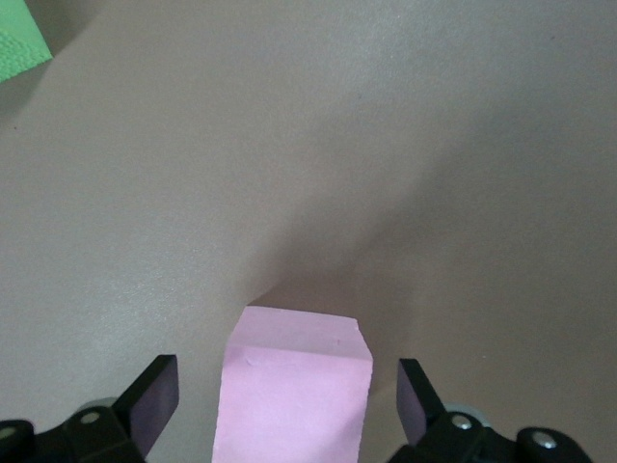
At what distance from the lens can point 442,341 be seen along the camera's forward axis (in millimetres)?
217

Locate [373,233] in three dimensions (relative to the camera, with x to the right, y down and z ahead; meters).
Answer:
(0.035, -0.001, 0.210)

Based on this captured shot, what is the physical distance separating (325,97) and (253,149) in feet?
0.158

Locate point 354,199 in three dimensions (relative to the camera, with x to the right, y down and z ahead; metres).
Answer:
(0.024, -0.020, 0.208)

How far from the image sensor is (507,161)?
20.6 centimetres

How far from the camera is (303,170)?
207 mm

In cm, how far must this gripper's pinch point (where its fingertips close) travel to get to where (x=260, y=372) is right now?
1.4

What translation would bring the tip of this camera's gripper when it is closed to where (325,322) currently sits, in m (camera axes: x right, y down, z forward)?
(0.018, -0.016, 0.035)

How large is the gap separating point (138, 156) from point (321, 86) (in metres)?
0.108

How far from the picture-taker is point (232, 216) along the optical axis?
209mm

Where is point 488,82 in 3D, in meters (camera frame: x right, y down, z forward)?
(0.096, -0.083, 0.202)

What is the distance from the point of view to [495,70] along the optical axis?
0.659 ft

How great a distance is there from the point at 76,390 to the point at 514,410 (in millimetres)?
261

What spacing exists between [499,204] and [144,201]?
0.199 meters

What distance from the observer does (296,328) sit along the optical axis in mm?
185

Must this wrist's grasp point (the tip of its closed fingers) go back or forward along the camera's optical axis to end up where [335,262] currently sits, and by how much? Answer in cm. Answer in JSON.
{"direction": "forward", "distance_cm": 4.8}

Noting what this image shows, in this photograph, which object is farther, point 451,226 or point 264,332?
point 451,226

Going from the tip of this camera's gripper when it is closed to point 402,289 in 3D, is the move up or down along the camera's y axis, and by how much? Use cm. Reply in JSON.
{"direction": "up", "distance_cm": 3.1}

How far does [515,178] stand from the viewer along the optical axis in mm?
207

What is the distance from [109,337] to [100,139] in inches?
4.44

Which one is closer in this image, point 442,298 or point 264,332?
point 264,332

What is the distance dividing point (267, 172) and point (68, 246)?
4.76 inches

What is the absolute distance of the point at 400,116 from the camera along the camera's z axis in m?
0.204

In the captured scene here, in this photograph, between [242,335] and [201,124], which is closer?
[242,335]

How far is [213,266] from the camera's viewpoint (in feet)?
0.696
